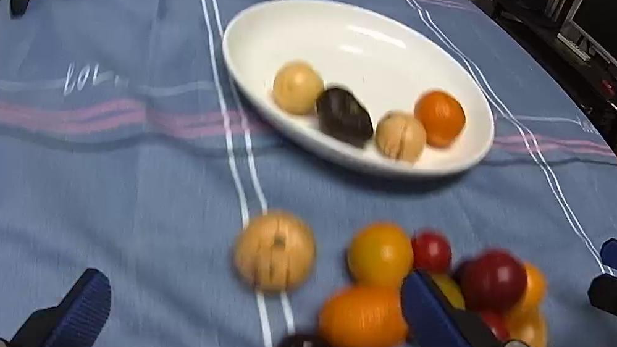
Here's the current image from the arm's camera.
1. Seen in the photo, is the orange at x=439, y=117 positioned left or right of the tan fruit at x=273, y=250?
Right
2. Assess: is the tan fruit at x=273, y=250 too wide for a finger spread of 100 mm? Yes or no?
No
3. The tan fruit at x=273, y=250 stays where it is. Does the white oval plate at x=352, y=33 need to move up or down in the image to get there?
Down
4. Judging by depth from the camera, is the white oval plate at x=352, y=33 closer or farther than the tan fruit at x=273, y=250?
Farther
5. In the image, is the orange at x=439, y=117 down or up with respect to the white oval plate at x=352, y=33?
Down
6. camera-relative depth of the tan fruit at x=273, y=250 versus the orange at x=439, y=117: closer or farther?
Closer
